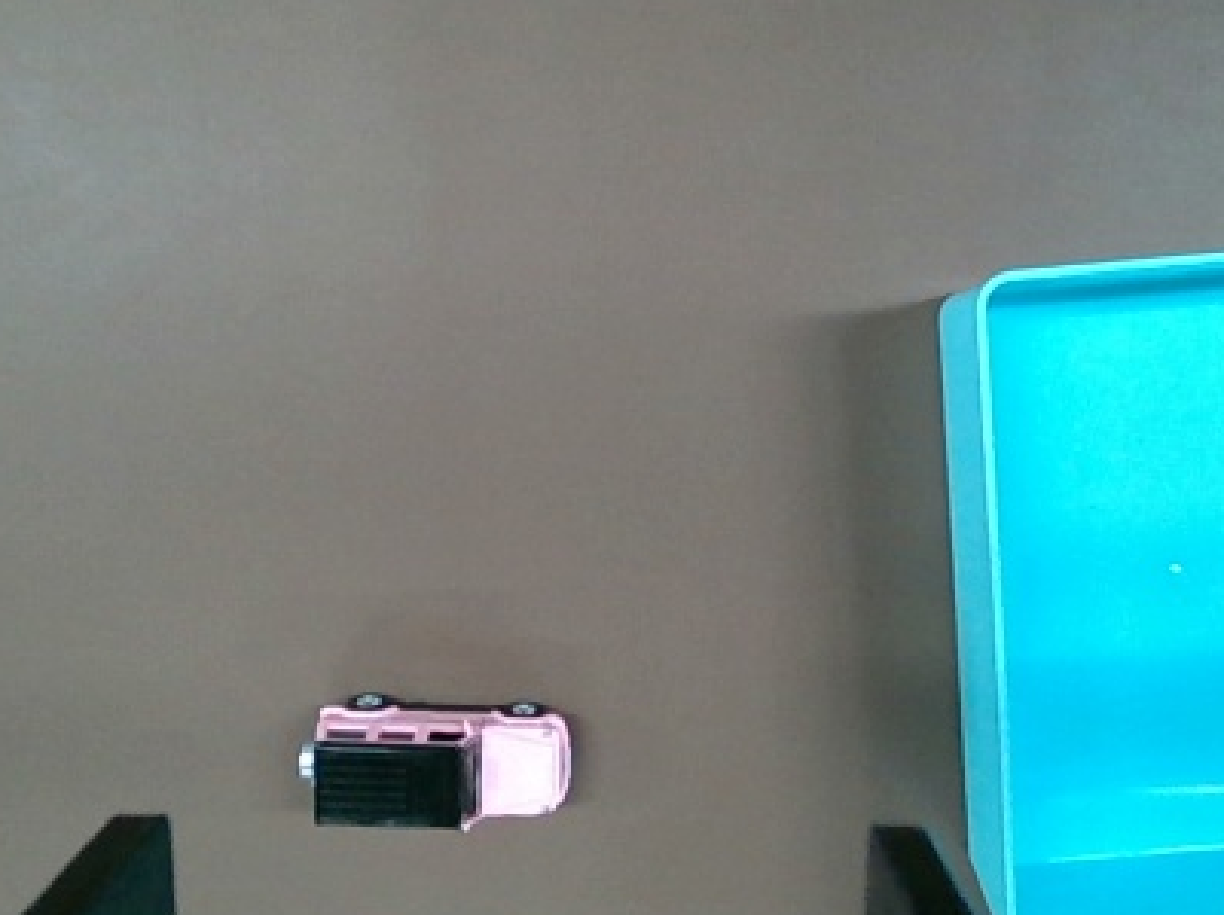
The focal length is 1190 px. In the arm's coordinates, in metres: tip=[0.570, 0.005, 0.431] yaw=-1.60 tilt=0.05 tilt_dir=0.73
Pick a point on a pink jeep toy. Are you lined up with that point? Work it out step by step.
Pink jeep toy: pixel (395, 764)
Going straight down, the gripper lands at: (609, 468)
Error right in the image ≈ -0.103 m
Error up in the image ≈ -0.134 m
Image right, in the arm's axes = (cos(yaw), sin(yaw)) = (cos(-1.60), sin(-1.60)) = (-0.029, -1.000)
Image up, in the arm's axes = (-sin(yaw), cos(yaw)) = (1.000, -0.029)
Move = error right × image right + error up × image up = -0.103 × (-0.029, -1.000) + (-0.134) × (1.000, -0.029) = (-0.131, 0.107) m
Target = tip + move = (0.570, 0.005) + (-0.131, 0.107) = (0.439, 0.112) m
Distance to move = √((-0.131)² + 0.107²) = 0.169 m
Lined up (within 0.02 m)? 0.169 ≥ 0.02, so no
